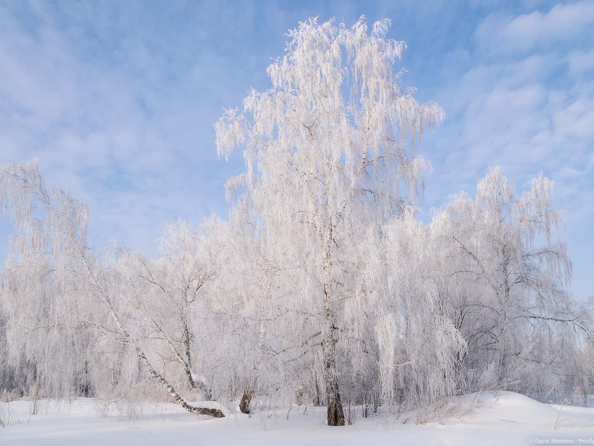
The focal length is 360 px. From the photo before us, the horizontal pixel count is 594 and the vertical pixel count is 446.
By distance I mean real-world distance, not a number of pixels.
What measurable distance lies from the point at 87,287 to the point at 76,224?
4.83 feet

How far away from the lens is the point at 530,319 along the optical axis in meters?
12.4

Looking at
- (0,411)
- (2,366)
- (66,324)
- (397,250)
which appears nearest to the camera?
(397,250)

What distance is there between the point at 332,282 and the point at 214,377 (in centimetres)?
301

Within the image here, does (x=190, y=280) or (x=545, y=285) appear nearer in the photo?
(x=190, y=280)

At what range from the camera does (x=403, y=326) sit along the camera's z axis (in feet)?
22.0

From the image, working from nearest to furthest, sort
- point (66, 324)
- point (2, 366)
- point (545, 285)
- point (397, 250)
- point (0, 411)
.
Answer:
point (397, 250) → point (66, 324) → point (0, 411) → point (545, 285) → point (2, 366)

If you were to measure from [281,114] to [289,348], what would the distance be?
5.21 metres

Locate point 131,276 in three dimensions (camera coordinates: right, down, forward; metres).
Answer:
(-4.15, 1.33, 8.90)

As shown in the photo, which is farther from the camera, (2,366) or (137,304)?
(2,366)

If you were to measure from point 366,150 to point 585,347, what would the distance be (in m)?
11.4

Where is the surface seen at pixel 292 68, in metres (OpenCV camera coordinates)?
(-0.11, -3.76, 8.67)

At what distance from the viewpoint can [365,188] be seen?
8163mm

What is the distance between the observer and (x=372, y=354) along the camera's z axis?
705 cm

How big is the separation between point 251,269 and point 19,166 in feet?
18.5

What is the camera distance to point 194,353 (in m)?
8.23

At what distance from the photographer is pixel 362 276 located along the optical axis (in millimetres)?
6580

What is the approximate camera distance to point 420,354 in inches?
262

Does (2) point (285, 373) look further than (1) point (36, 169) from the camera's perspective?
No

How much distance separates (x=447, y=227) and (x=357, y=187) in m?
6.76

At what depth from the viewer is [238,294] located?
7952 millimetres

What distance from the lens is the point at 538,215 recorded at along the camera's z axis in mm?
13124

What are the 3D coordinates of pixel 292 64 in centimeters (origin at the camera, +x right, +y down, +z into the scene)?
(-10, -390, 873)
